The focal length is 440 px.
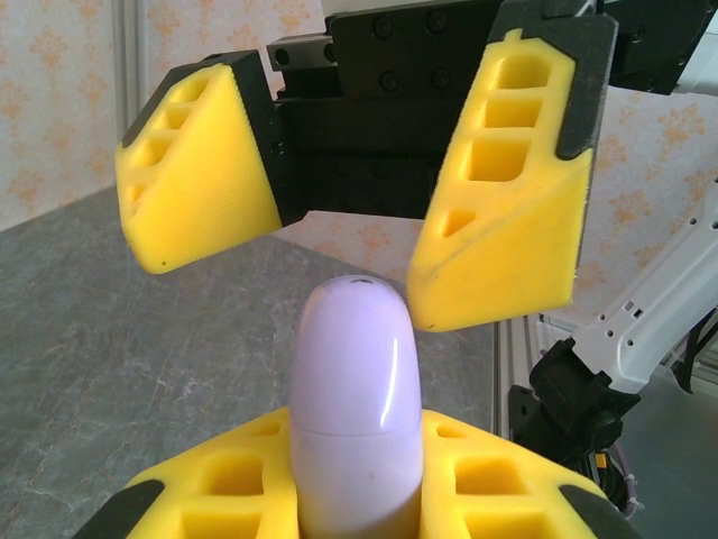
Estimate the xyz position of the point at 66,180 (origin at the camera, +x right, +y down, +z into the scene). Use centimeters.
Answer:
(-47.1, -14.8, 71.9)

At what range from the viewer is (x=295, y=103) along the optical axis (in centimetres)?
15.6

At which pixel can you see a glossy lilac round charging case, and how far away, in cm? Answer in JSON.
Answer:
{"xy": [357, 404], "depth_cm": 5.9}

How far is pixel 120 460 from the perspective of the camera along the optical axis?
38.5 cm

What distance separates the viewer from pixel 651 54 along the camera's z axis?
0.618ft

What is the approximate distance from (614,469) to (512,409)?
125mm

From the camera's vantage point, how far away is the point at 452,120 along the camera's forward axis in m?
0.136

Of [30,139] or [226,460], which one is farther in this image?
[30,139]

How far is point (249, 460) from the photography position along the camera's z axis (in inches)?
2.71

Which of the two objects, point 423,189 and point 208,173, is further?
point 423,189

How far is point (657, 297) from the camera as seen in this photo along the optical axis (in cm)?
37.2

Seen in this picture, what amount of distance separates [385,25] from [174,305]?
0.512m

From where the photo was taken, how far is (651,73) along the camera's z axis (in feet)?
0.674

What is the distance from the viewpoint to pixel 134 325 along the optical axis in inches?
20.56

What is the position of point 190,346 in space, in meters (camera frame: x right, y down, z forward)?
(-0.192, 0.089, 0.516)

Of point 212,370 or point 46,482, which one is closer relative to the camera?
point 46,482

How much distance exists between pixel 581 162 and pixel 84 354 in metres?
0.525

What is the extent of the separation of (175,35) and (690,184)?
81.0 centimetres
